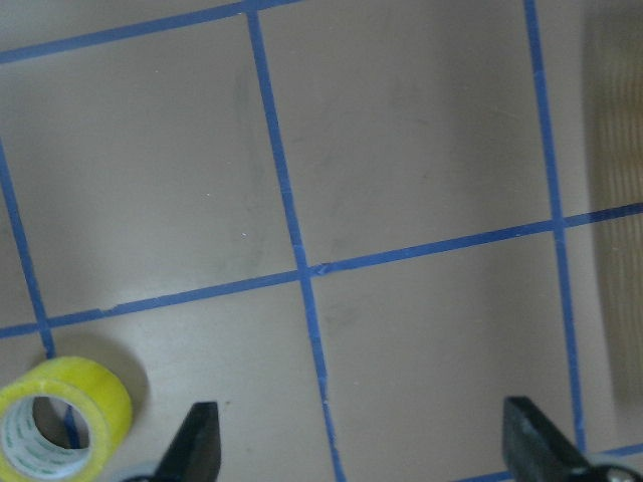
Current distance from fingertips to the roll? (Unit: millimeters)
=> The gap between the jaw tips and the roll is about 334 mm.
